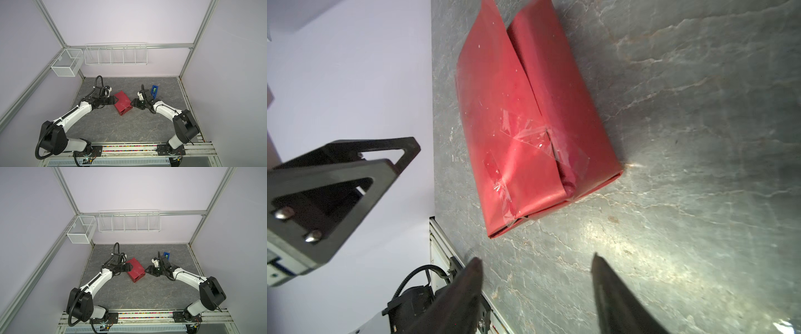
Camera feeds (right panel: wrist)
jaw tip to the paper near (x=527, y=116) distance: 0.094 metres
